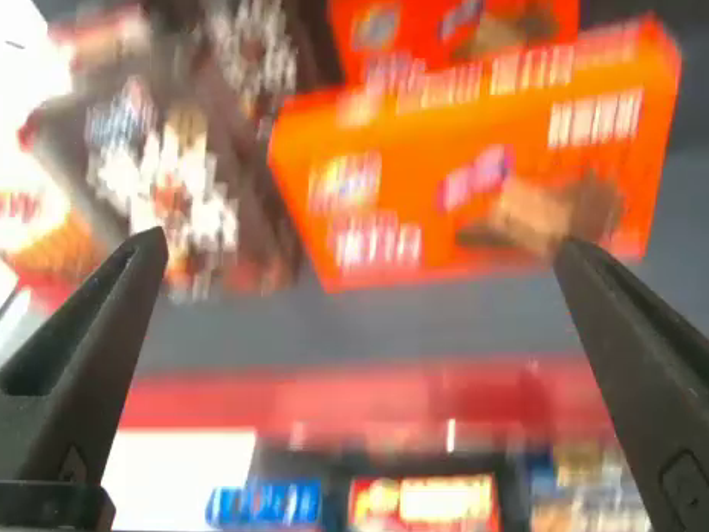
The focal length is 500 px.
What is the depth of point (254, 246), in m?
0.291
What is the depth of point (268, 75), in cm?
39.7
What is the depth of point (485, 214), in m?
0.252
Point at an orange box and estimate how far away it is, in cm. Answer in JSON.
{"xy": [465, 164], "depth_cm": 23.3}
